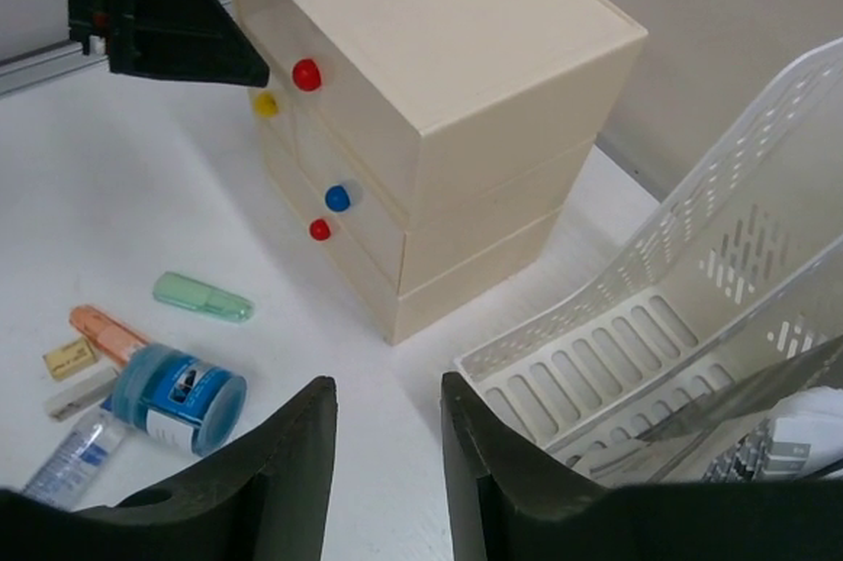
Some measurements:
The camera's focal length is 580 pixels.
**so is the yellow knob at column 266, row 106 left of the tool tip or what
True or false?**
true

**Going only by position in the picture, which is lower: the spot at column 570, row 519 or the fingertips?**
the spot at column 570, row 519

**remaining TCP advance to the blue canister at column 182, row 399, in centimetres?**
12.5

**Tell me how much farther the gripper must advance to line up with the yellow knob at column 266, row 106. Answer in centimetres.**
33.1

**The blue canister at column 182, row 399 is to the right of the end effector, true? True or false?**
false

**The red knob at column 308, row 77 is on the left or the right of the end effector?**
left

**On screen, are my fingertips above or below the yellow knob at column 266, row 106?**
below

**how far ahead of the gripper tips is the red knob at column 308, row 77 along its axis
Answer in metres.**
0.256

